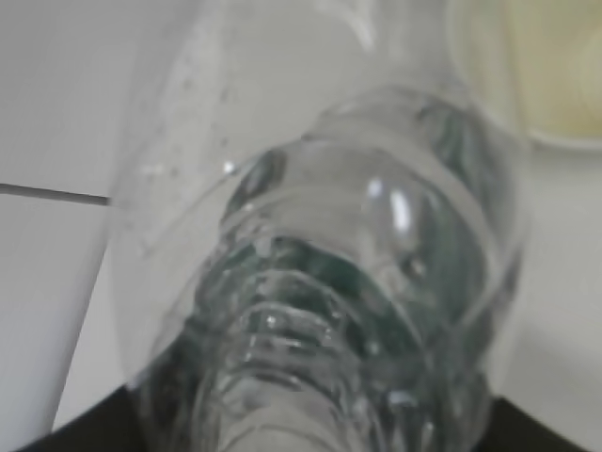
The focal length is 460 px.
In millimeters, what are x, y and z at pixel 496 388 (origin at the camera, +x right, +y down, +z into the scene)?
(91, 83, 217)

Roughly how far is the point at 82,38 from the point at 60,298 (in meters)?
0.224

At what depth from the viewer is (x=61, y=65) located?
36.0 cm

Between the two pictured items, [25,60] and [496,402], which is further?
[25,60]

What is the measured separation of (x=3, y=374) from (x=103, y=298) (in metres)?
0.100

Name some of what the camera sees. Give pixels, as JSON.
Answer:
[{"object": "bottle", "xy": [320, 283]}]

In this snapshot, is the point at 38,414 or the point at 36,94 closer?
the point at 36,94

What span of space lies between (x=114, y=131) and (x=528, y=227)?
13.37 inches

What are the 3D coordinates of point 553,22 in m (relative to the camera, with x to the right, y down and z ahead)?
(0.119, -0.089, 0.220)

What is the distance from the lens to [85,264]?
42.6 centimetres

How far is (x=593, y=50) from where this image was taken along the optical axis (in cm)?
20.9

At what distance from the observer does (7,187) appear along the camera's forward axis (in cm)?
35.7

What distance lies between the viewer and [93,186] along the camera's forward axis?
409mm

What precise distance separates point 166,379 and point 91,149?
35.8 centimetres

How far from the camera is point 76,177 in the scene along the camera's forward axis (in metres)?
0.394

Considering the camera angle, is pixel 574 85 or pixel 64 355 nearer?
pixel 574 85

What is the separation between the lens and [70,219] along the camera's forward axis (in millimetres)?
402

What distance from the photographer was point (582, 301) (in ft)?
0.655
